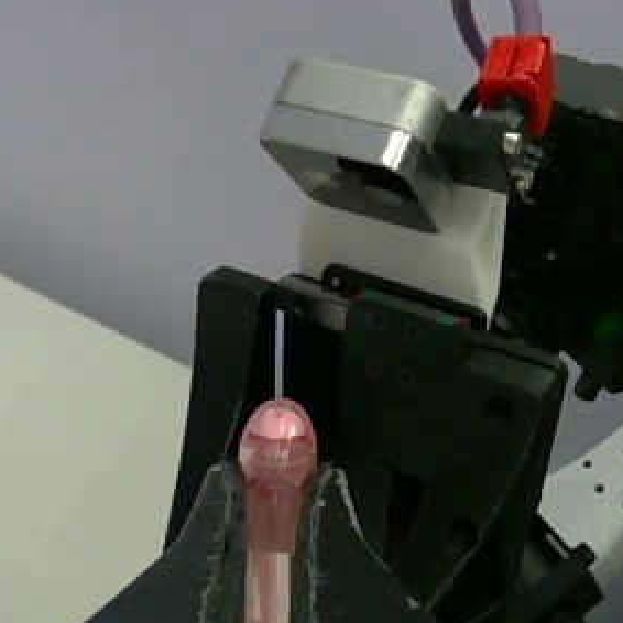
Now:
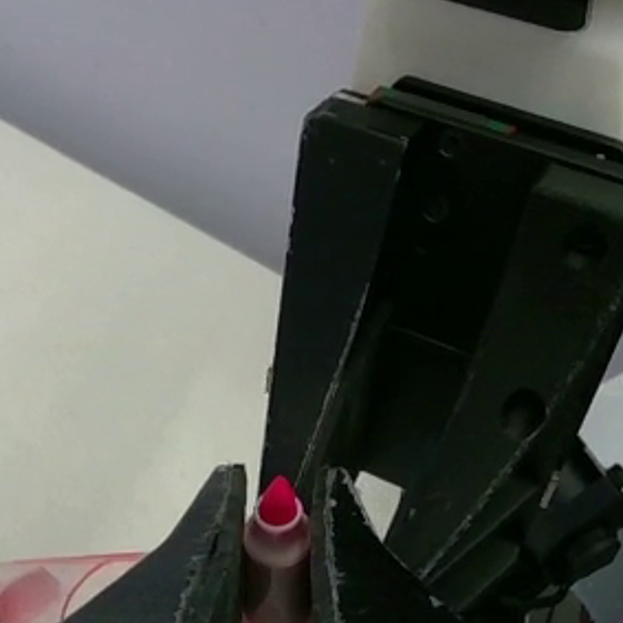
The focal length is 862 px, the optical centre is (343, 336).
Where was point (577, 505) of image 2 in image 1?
[544, 586]
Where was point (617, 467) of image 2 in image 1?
[582, 546]
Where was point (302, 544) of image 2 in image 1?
moved
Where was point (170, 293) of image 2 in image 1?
[127, 411]
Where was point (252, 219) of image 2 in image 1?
hidden
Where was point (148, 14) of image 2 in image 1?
[99, 148]
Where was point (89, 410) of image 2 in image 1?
[50, 528]
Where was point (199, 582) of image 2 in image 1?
on the gripper
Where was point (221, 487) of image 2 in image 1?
on the gripper
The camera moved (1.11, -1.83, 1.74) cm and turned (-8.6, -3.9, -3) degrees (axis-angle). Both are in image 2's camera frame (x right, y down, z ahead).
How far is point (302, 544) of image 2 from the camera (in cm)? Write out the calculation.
Same point in image 1: it moved, so can't triangulate
Depth by eye ≈ 12.3 cm
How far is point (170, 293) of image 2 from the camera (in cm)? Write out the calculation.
Same point in image 1: (127, 411)
Lens distortion: small
Corrected for the turn = (127, 411) rotated by (8.6, 3.9, 3) degrees = (188, 271)
Shift in y = 271 - 293 = -22 px
Pixels from centre = 271 - 336 = -65 px
Depth = (focal length * move down - pixels from centre * move ahead) / shift = (862 * (-1.83) - (-65) * 1.74) / (-22) = (-1577.46 - (-113.1)) / (-22) = -1464.36 / (-22) = 66.6 cm
